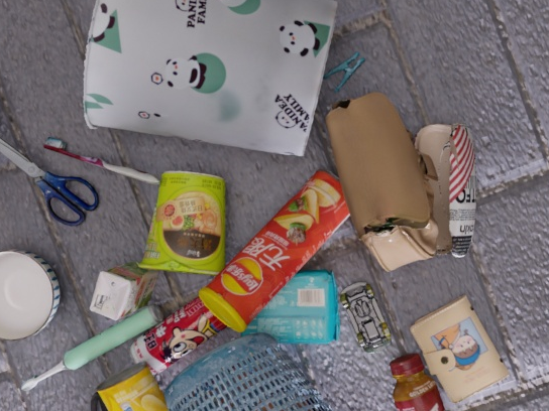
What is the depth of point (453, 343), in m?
1.150
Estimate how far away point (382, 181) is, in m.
1.025
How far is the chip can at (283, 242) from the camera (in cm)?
111.2
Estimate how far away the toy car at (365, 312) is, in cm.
116.2
